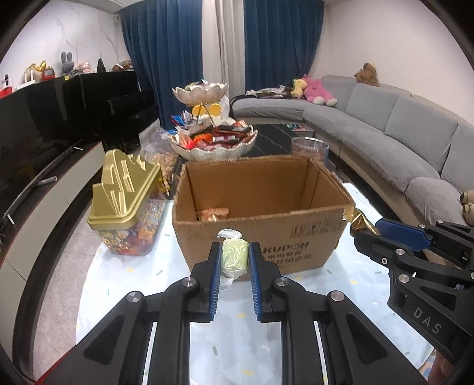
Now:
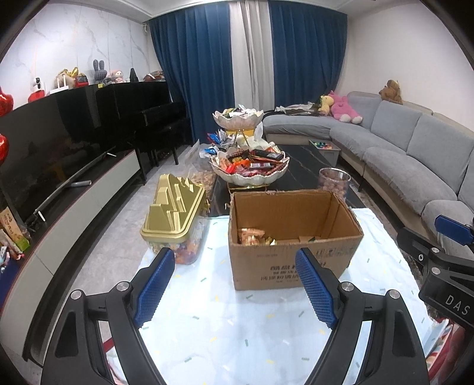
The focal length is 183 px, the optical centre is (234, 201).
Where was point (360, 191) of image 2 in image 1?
[336, 171]
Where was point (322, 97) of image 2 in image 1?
[295, 80]
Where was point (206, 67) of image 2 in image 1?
[175, 54]
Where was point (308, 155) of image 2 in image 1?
[280, 132]
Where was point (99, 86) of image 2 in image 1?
[66, 78]
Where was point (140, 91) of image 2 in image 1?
[107, 81]
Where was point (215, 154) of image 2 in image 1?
[176, 133]
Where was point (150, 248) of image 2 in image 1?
[101, 238]
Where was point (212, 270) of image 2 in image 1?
[169, 260]
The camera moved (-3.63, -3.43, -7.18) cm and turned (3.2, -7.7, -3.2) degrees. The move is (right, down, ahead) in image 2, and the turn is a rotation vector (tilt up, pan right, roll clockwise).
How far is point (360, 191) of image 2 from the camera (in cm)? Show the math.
Match in image 1: (336, 171)
Lens distortion: too large to triangulate
Estimated depth ≈ 130.6 cm
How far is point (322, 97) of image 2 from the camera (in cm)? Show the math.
Match in image 1: (295, 80)
Lens distortion: too large to triangulate
Estimated depth ≈ 209.5 cm
